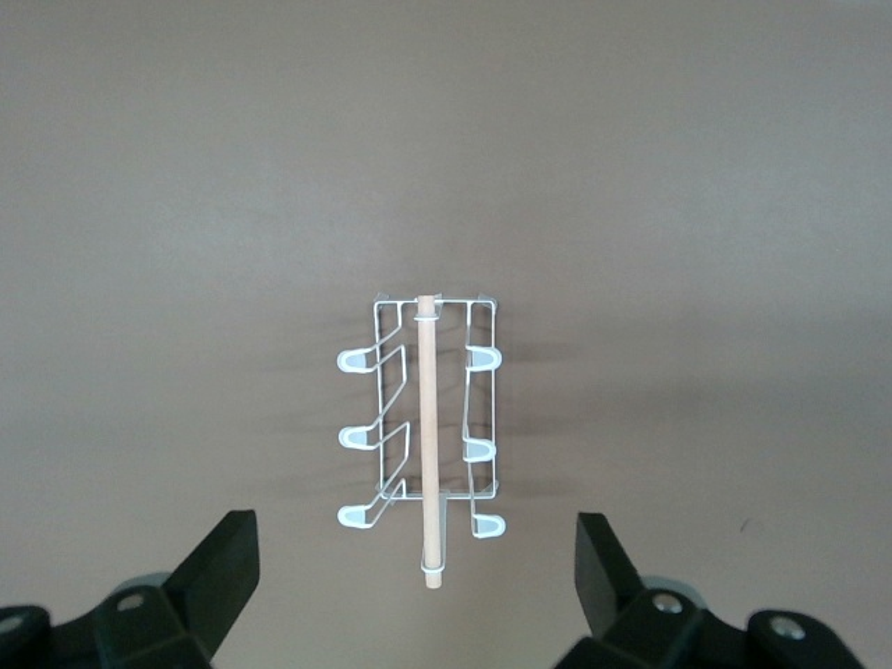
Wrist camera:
Prompt: Work out how far the gripper fingertips are from the cup holder at (429, 446). No need to be exact. Spell it out.
Response: twenty-eight centimetres

